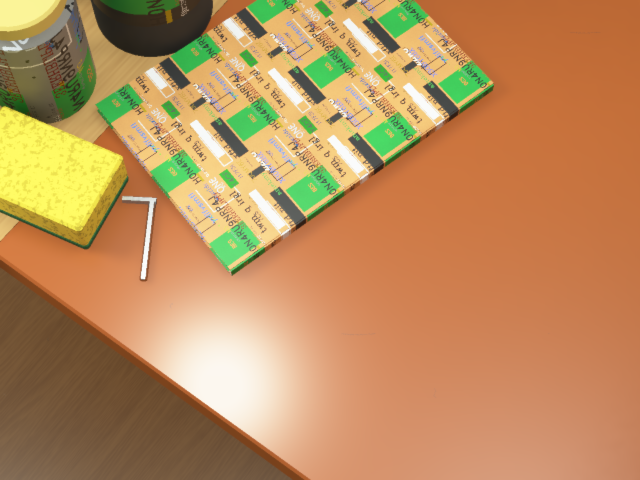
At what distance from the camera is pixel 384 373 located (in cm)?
82.3

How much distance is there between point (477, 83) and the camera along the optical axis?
0.899 meters

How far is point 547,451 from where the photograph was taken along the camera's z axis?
804 mm

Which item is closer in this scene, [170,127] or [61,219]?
[61,219]

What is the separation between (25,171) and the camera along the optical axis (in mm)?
839

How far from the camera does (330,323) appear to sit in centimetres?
83.6

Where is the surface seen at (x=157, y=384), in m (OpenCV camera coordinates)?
(-0.228, 0.202, 1.755)

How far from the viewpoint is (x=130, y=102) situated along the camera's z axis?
0.889 meters

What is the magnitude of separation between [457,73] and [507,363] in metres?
0.217

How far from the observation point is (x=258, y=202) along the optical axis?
2.820 ft

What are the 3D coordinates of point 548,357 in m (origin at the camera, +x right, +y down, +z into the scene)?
(0.151, 0.078, 0.829)

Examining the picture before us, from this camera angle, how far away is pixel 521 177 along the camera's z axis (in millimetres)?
881

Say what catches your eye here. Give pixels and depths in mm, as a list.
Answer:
- sponge (56, 179): 837 mm

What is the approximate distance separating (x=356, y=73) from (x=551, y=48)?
0.485 feet

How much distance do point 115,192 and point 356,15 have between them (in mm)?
222

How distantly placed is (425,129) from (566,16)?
0.150 m
